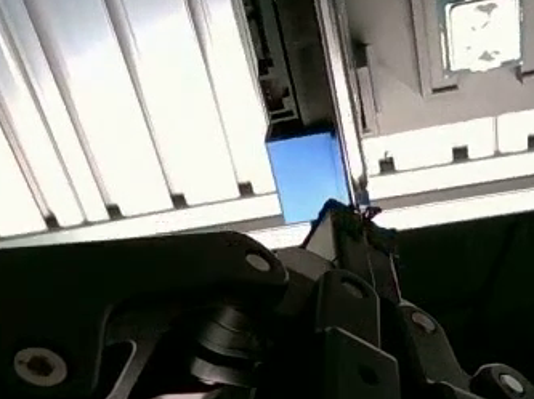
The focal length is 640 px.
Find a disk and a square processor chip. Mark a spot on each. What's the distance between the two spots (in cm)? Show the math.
Disk: at (307, 175), depth: about 18.0 cm
Square processor chip: at (481, 28), depth: about 28.4 cm
Offset in the image plane: about 11.7 cm
Depth offset = 28.4 - 18.0 = 10.4 cm
Total distance = sqrt(offset in the image plane^2 + depth offset^2) = sqrt(11.7^2 + 10.4^2) = 15.7 cm
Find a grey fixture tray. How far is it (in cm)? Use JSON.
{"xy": [469, 100], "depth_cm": 31.2}
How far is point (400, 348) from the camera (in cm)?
11.8
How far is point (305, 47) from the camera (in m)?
0.165
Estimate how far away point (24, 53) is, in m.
0.317
